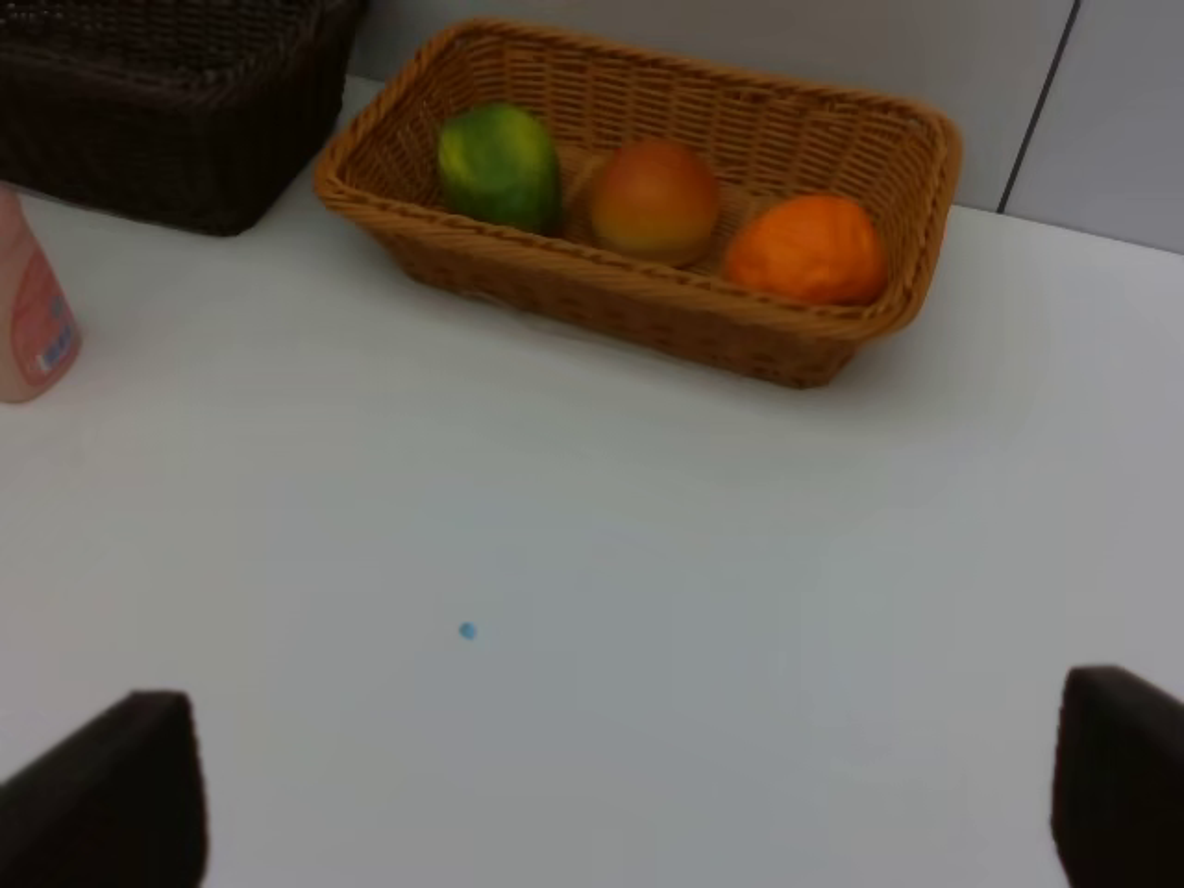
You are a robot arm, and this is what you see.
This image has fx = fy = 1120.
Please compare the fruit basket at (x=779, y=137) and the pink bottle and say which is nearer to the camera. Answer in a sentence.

It's the pink bottle.

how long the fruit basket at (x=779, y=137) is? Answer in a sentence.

My estimate is 28.1 cm.

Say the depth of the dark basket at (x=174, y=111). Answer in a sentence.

I'd say 50.7 cm.

